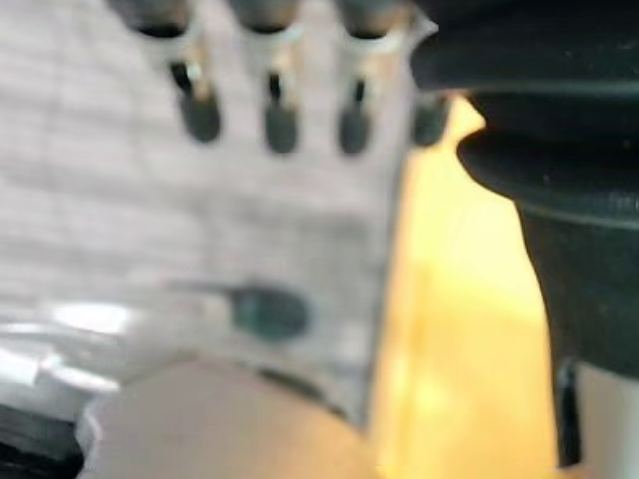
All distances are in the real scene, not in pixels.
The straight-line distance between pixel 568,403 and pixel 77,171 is 59.6 cm.
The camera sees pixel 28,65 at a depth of 56.7 cm.
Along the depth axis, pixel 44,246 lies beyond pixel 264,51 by 40.8 cm.
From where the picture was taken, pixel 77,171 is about 56.8 cm away.
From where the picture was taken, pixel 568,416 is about 7.8 cm away.
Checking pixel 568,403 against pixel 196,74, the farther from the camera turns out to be pixel 196,74.
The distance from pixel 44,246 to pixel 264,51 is 50.9 cm.
